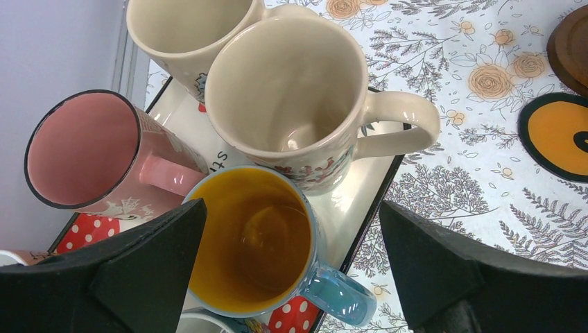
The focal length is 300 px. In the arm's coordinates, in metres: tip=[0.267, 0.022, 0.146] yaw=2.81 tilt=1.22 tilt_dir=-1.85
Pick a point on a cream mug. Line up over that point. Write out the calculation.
Cream mug: pixel (292, 90)
Where the gripper would land: (316, 238)
Gap right in the image ≈ -0.009 m
Gap up in the image ≈ 0.107 m
Image right, in the arm's axes = (cos(yaw), sin(yaw)) = (cos(2.81), sin(2.81)) = (-0.946, 0.326)
Image up, in the arm's axes = (-sin(yaw), cos(yaw)) = (-0.326, -0.946)
Move = gap right × image right + gap up × image up = -0.009 × (-0.946, 0.326) + 0.107 × (-0.326, -0.946) = (-0.026, -0.104) m
New position = tip + move = (0.267, 0.022) + (-0.026, -0.104) = (0.241, -0.082) m
Length of the move = √((-0.026)² + (-0.104)²) = 0.107 m
Lined up to begin with (within 0.02 m)? 0.107 ≥ 0.02, so no
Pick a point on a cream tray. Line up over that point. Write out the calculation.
Cream tray: pixel (348, 206)
Where the gripper would land: (316, 238)
Gap right in the image ≈ 0.030 m
Gap up in the image ≈ 0.027 m
Image right, in the arm's axes = (cos(yaw), sin(yaw)) = (cos(2.81), sin(2.81)) = (-0.946, 0.326)
Image up, in the arm's axes = (-sin(yaw), cos(yaw)) = (-0.326, -0.946)
Move = gap right × image right + gap up × image up = 0.030 × (-0.946, 0.326) + 0.027 × (-0.326, -0.946) = (-0.037, -0.016) m
New position = tip + move = (0.267, 0.022) + (-0.037, -0.016) = (0.230, 0.006) m
Length of the move = √((-0.037)² + (-0.016)²) = 0.040 m
Lined up to begin with (within 0.02 m)? 0.040 ≥ 0.02, so no
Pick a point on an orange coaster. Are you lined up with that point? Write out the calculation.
Orange coaster: pixel (558, 135)
Where the gripper would land: (316, 238)
Gap right in the image ≈ 0.221 m
Gap up in the image ≈ 0.085 m
Image right, in the arm's axes = (cos(yaw), sin(yaw)) = (cos(2.81), sin(2.81)) = (-0.946, 0.326)
Image up, in the arm's axes = (-sin(yaw), cos(yaw)) = (-0.326, -0.946)
Move = gap right × image right + gap up × image up = 0.221 × (-0.946, 0.326) + 0.085 × (-0.326, -0.946) = (-0.237, -0.008) m
New position = tip + move = (0.267, 0.022) + (-0.237, -0.008) = (0.030, 0.014) m
Length of the move = √((-0.237)² + (-0.008)²) = 0.237 m
Lined up (within 0.02 m)? 0.237 ≥ 0.02, so no
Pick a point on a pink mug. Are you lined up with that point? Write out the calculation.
Pink mug: pixel (83, 149)
Where the gripper would land: (316, 238)
Gap right in the image ≈ -0.169 m
Gap up in the image ≈ 0.058 m
Image right, in the arm's axes = (cos(yaw), sin(yaw)) = (cos(2.81), sin(2.81)) = (-0.946, 0.326)
Image up, in the arm's axes = (-sin(yaw), cos(yaw)) = (-0.326, -0.946)
Move = gap right × image right + gap up × image up = -0.169 × (-0.946, 0.326) + 0.058 × (-0.326, -0.946) = (0.141, -0.110) m
New position = tip + move = (0.267, 0.022) + (0.141, -0.110) = (0.408, -0.088) m
Length of the move = √(0.141² + (-0.110)²) = 0.179 m
Lined up (within 0.02 m)? 0.179 ≥ 0.02, so no
